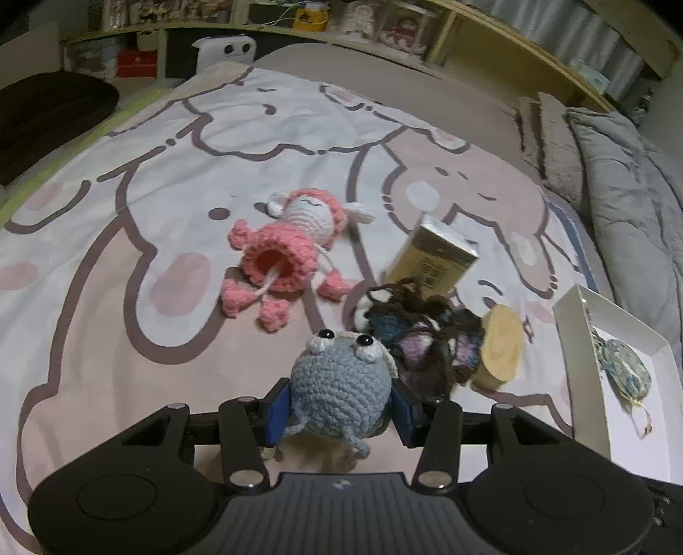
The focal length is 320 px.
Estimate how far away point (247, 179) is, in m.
0.304
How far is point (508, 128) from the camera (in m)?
0.774
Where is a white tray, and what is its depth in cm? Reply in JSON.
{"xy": [572, 337], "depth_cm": 30.2}
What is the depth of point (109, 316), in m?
0.181
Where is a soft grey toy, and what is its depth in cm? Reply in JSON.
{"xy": [341, 394], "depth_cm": 12.2}
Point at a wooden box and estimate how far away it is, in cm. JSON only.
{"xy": [502, 346], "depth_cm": 26.5}
